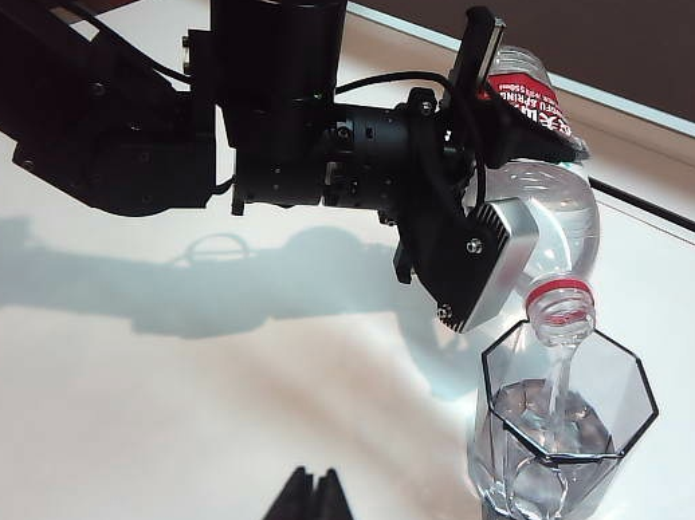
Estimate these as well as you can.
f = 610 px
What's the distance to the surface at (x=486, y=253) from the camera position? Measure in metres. 0.28
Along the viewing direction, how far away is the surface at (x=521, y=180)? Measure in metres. 0.30
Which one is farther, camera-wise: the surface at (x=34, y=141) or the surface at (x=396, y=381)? surface at (x=396, y=381)
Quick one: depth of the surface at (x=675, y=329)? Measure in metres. 0.44
